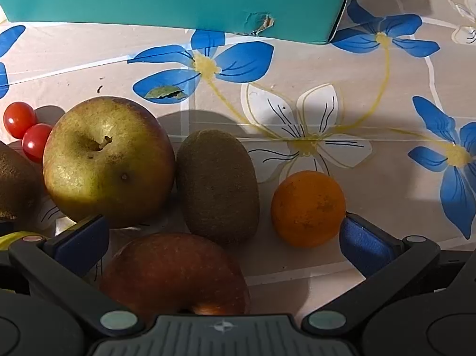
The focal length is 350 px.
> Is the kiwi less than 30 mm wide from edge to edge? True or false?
false
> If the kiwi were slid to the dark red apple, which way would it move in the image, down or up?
down
